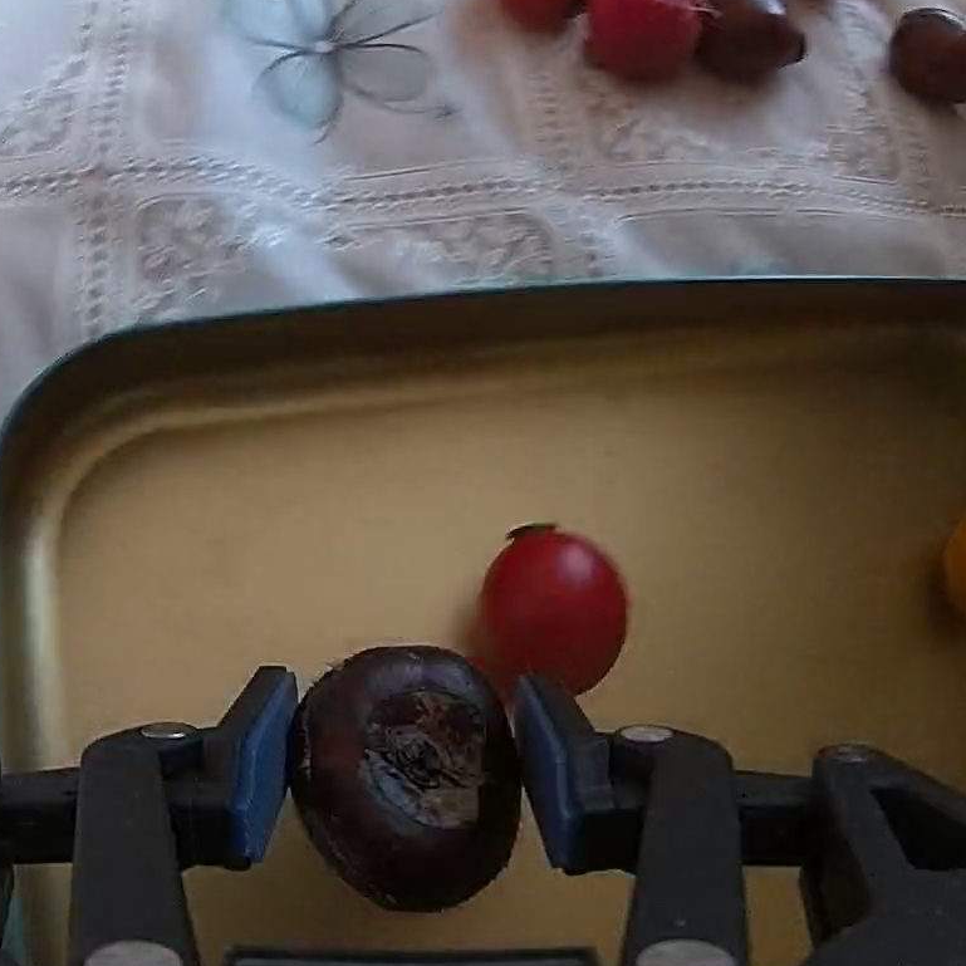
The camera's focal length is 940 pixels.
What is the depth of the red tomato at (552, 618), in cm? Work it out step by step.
True size ≈ 3.3 cm
Edges: (477, 600), (625, 637)
Size in pixels = √((625 - 477)² + (637 - 600)²) = 153 px
Distance from the camera = focal length · true size / size in pixels = 940 · 3.3 / 153 = 20.3 cm
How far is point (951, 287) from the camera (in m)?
0.237
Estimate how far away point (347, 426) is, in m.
0.231
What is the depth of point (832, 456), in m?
0.247
